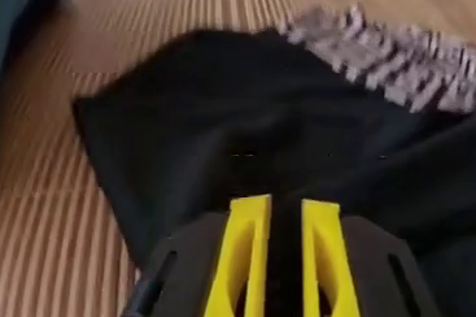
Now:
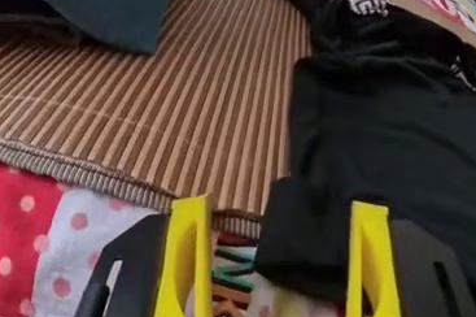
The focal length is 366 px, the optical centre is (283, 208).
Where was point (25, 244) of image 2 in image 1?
out of view
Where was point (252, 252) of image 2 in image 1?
out of view
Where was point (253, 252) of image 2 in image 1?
out of view
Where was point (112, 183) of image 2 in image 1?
out of view
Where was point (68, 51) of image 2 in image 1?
out of view
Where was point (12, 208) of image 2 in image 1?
out of view
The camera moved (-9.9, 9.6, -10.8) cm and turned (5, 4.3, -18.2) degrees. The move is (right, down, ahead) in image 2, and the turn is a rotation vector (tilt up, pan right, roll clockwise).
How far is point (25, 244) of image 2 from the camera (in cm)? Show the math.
Same point in image 1: out of view, so can't triangulate
Depth ≈ 17.6 cm
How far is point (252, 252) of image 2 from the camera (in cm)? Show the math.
Same point in image 1: out of view, so can't triangulate
Depth ≈ 22.4 cm
